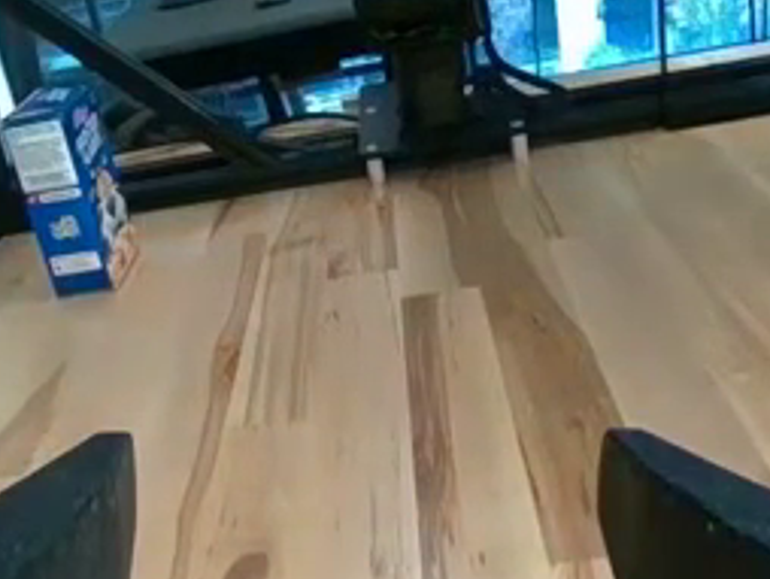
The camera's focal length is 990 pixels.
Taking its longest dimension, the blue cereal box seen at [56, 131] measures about 13.3 centimeters.
